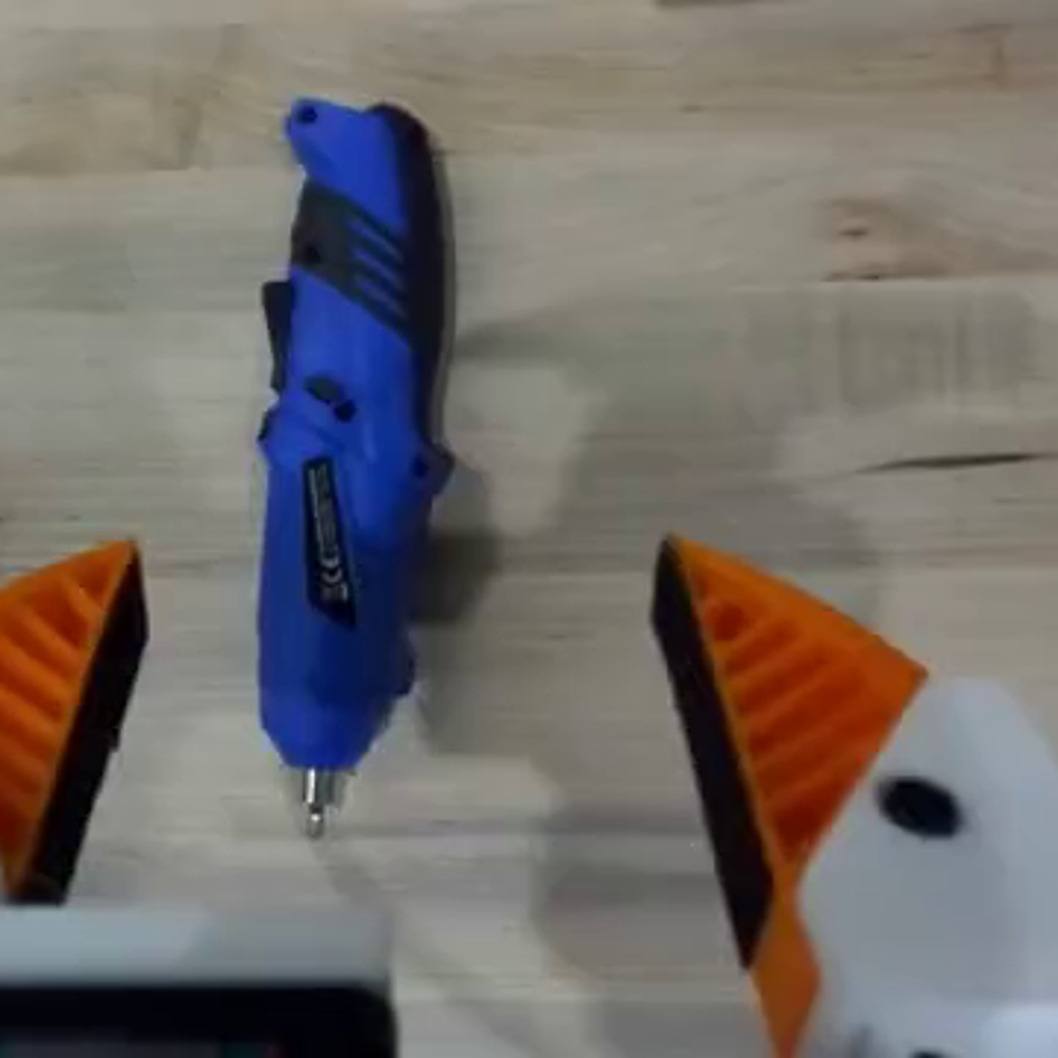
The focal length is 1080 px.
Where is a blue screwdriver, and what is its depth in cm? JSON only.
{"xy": [357, 310], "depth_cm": 31.8}
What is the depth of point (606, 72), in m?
0.344
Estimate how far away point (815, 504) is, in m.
0.347
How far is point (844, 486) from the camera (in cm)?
34.6
